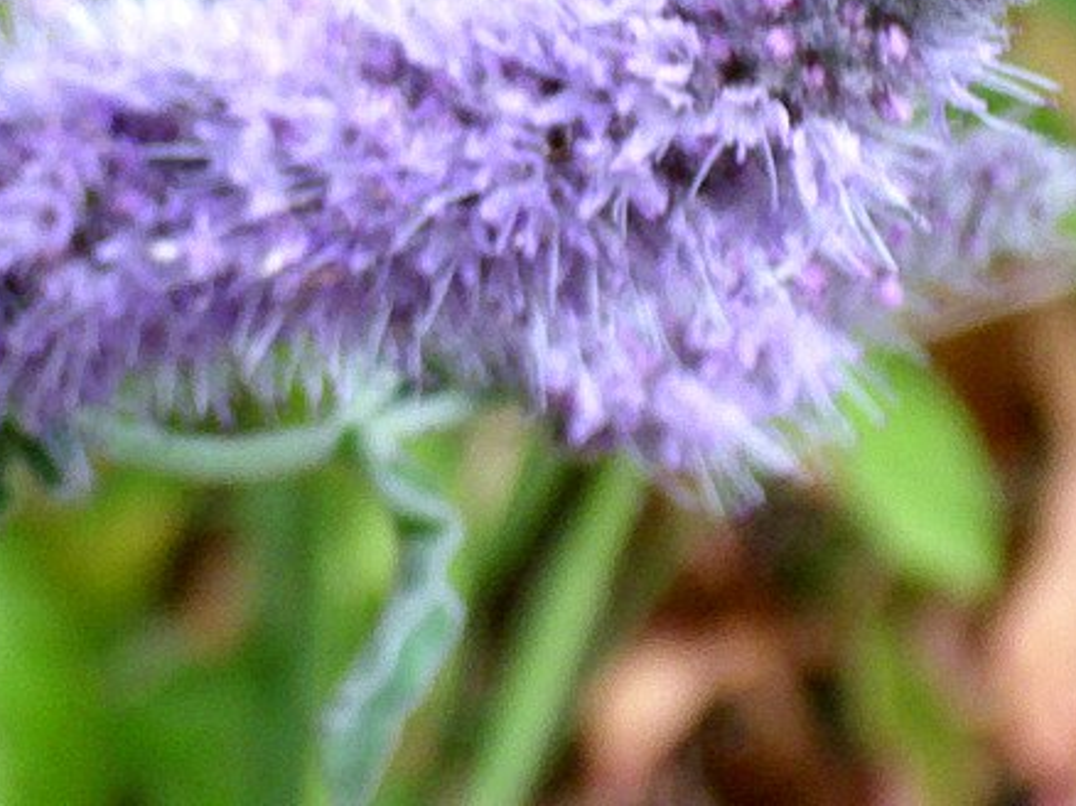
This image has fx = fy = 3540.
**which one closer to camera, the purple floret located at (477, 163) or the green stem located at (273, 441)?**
Should be the purple floret.

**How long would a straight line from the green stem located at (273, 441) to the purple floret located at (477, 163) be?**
Best guess: 0.04 m.

